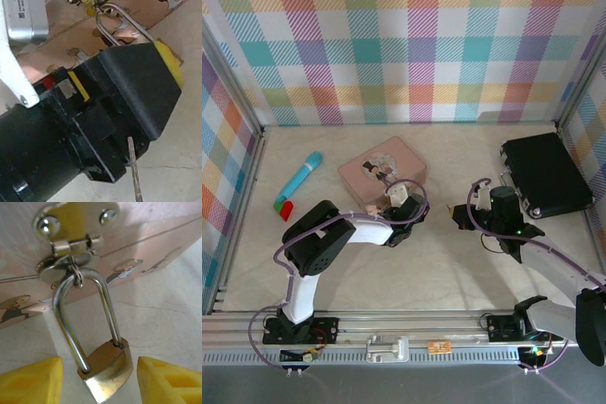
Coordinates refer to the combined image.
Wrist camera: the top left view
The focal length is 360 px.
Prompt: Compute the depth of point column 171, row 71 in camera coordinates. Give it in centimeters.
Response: 21.7

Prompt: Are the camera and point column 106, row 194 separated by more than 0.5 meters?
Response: No

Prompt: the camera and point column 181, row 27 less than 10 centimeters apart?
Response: No

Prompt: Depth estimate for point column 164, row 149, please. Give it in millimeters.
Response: 256

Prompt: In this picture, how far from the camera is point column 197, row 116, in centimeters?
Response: 24.4

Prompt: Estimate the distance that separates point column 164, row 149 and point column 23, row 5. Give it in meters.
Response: 0.135

